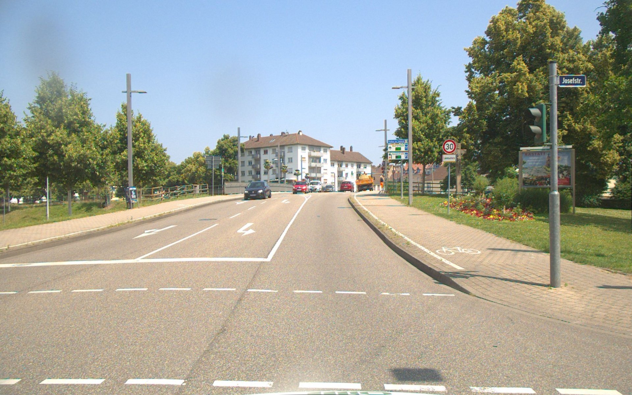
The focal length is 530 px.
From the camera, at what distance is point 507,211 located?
21.8m

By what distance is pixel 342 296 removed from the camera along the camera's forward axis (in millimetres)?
8066

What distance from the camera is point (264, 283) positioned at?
9.20m

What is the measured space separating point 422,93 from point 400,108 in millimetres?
2077

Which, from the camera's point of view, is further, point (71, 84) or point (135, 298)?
point (71, 84)

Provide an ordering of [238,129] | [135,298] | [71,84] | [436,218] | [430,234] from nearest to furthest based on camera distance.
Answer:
1. [135,298]
2. [430,234]
3. [436,218]
4. [71,84]
5. [238,129]

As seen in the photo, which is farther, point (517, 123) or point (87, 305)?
point (517, 123)

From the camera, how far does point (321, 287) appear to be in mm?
8981

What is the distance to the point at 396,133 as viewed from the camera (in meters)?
43.8

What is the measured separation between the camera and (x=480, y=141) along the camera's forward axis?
139 feet

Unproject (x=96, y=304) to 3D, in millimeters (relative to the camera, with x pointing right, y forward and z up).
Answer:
(-3229, 7641, -1515)

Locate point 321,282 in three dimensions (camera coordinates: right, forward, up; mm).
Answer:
(12, 9363, -1482)

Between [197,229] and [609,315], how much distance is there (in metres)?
15.8

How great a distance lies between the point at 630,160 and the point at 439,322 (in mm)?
41606

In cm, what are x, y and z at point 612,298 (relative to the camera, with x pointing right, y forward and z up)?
(436, 796, -149)

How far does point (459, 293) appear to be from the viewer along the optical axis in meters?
8.51

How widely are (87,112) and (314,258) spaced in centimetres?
2347

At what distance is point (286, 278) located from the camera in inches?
379

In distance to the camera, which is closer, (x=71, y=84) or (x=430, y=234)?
(x=430, y=234)

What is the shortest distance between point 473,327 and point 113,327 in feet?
14.1

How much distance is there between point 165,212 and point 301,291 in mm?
21554

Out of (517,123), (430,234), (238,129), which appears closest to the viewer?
(430,234)

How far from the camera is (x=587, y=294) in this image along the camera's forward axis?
8215 mm
